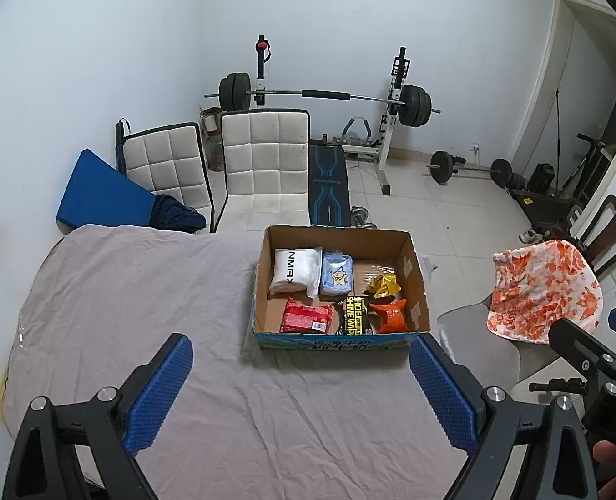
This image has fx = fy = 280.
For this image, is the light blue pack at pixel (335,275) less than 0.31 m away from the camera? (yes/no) no
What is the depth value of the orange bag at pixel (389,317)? roughly 54.0 cm
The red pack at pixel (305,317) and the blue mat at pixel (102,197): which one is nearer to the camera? the red pack
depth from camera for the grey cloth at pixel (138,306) roughly 57.7 cm
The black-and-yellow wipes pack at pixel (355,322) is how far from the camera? roughly 56.7 cm
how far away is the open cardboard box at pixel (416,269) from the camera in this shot roughly 56.7 cm
